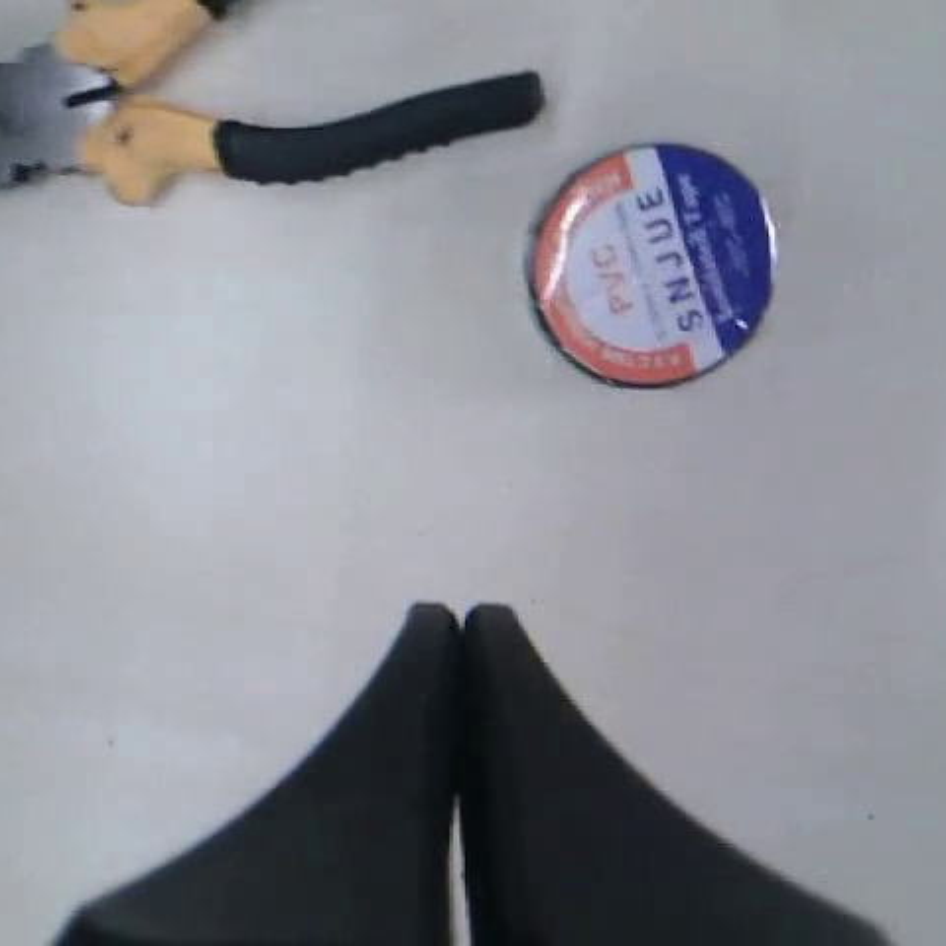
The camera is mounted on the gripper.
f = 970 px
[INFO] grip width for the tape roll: 5.3 cm
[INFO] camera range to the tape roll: 21.0 cm
